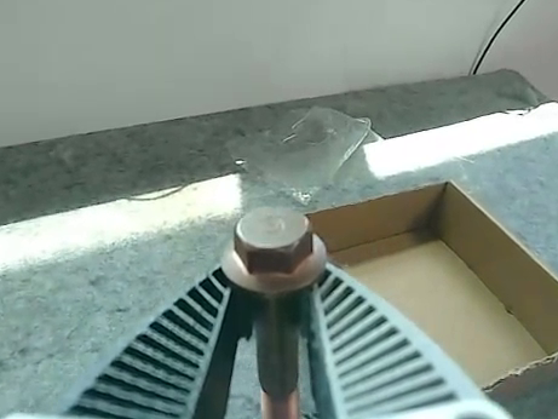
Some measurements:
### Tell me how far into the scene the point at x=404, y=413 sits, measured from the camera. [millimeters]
The point at x=404, y=413 sits about 84 mm away.

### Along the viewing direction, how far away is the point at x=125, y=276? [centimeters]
38.2 cm.

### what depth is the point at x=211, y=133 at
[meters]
It's 0.529 m away.

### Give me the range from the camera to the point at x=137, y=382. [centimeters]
Roughly 9.4 cm from the viewpoint.

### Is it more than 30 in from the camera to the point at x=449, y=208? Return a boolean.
false

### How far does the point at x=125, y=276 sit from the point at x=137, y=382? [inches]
Somewhere around 11.8 in.

